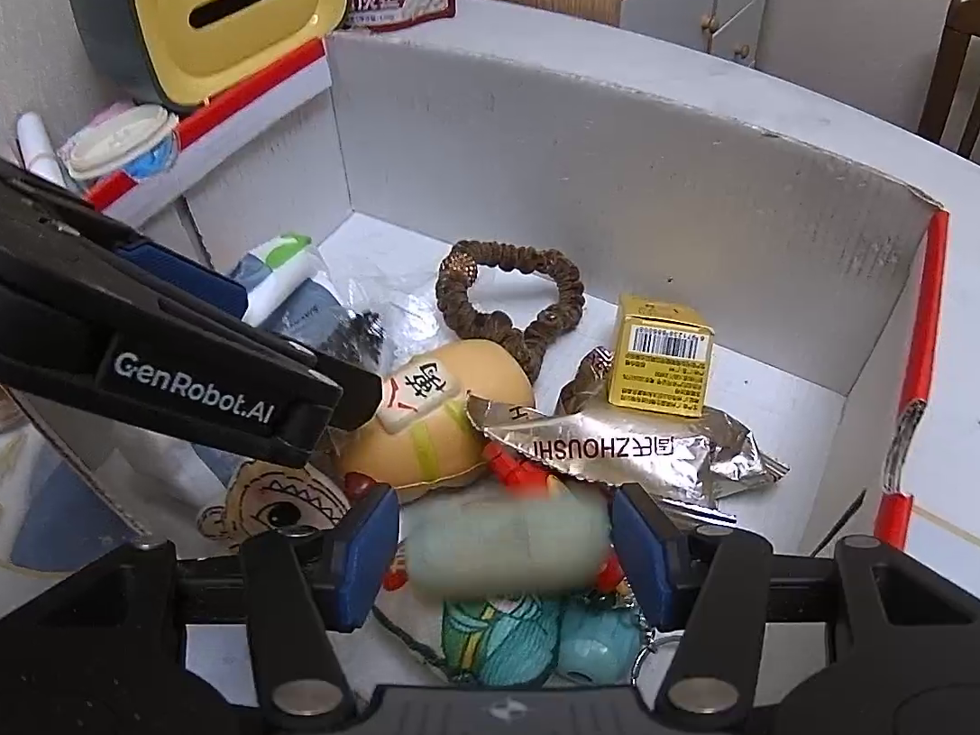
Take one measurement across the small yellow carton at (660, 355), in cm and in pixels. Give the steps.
Real span ≈ 3.1 cm
Edges: (614, 349), (709, 363)
Apparent span = √((709 - 614)² + (363 - 349)²) = 96 px
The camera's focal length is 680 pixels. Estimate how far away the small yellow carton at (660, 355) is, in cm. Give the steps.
Distance = focal length × real span / apparent span = 680 × 3.1 / 96 = 22.0 cm
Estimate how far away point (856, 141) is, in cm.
40.8
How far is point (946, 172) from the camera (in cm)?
38.6
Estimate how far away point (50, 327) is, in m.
0.08
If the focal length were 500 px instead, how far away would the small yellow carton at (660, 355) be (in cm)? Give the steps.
Distance = focal length × real span / apparent span = 500 × 3.1 / 96 = 16.1 cm
